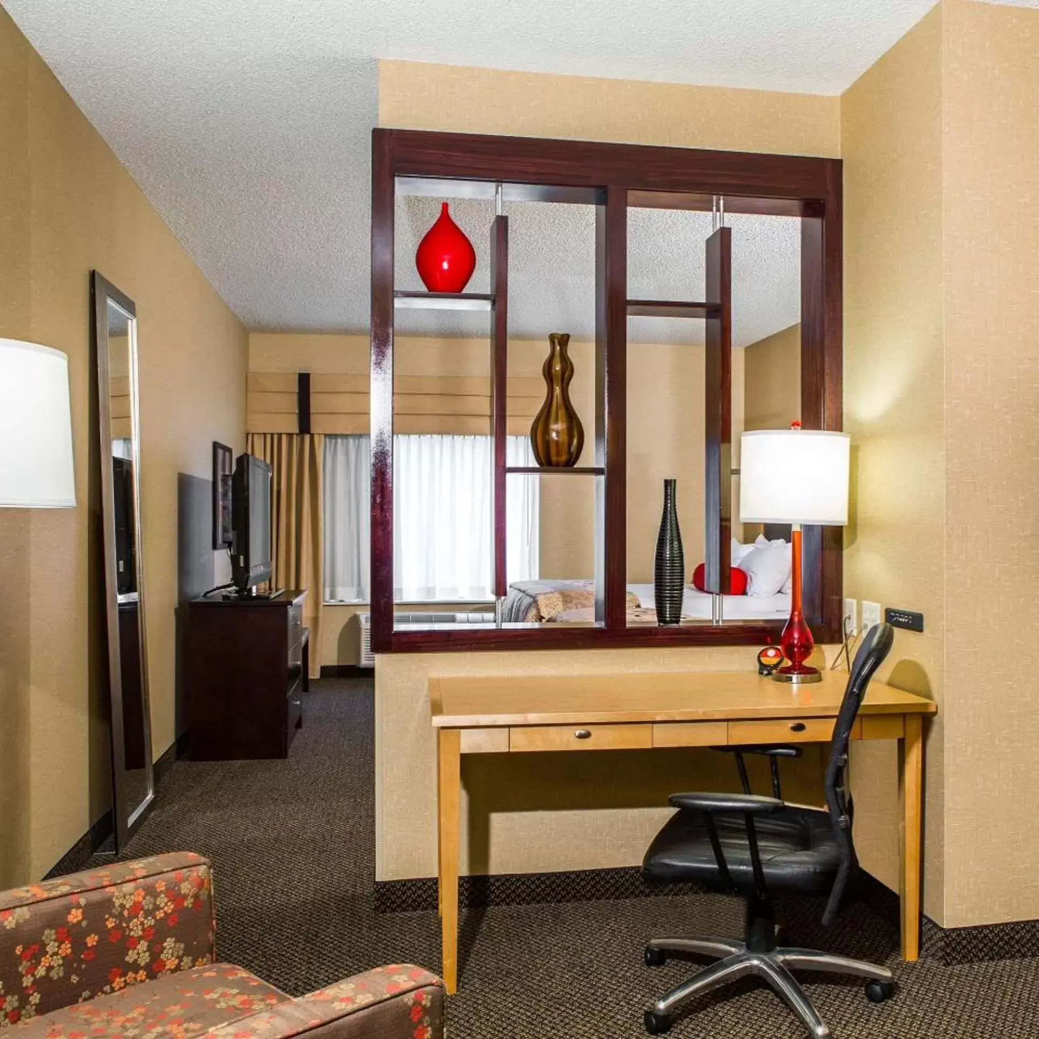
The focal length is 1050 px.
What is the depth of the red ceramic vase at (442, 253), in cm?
334.6
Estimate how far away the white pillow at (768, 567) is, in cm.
562.5
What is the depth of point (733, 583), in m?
5.418
